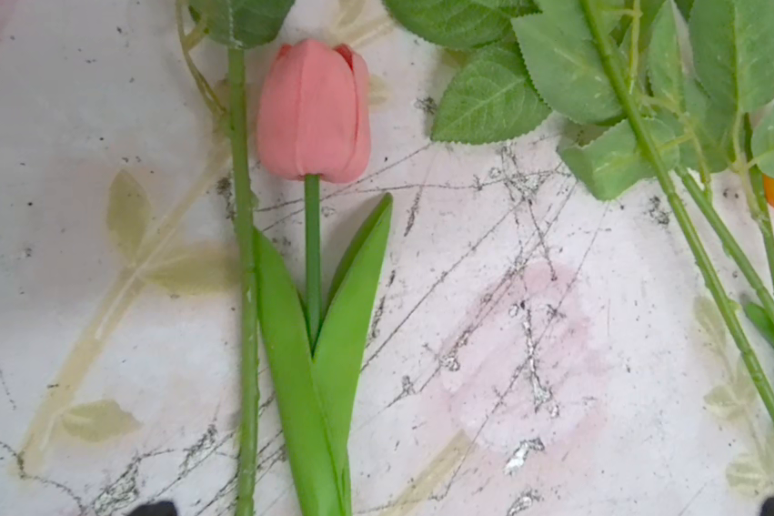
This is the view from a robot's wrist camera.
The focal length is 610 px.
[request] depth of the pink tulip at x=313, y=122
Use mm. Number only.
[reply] 187
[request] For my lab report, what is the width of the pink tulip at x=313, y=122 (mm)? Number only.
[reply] 33
